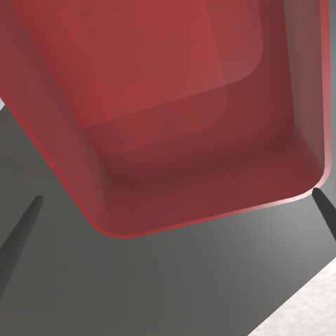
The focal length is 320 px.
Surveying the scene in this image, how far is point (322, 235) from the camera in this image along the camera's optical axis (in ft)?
1.400

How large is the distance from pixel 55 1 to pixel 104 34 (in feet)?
0.137

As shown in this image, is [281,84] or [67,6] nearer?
[67,6]

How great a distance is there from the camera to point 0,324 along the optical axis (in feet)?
1.828

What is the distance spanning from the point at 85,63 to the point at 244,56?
0.441ft

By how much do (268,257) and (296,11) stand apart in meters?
0.332

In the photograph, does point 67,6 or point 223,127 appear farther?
point 223,127

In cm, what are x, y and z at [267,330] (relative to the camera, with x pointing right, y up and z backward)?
(77.6, -125.9, -252.3)

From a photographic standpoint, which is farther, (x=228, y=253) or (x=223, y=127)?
(x=228, y=253)

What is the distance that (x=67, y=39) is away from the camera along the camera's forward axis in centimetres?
26.4

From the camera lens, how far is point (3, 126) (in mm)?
316

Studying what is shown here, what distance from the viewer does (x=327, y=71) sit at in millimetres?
208

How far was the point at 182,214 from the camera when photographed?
0.302m

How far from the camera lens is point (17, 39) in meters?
0.245

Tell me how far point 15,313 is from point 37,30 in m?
0.471

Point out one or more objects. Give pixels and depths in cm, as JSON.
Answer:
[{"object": "bin", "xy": [163, 100], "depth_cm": 30.0}]

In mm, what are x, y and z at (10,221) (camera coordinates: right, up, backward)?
(-193, -66, -400)

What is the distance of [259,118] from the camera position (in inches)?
12.32
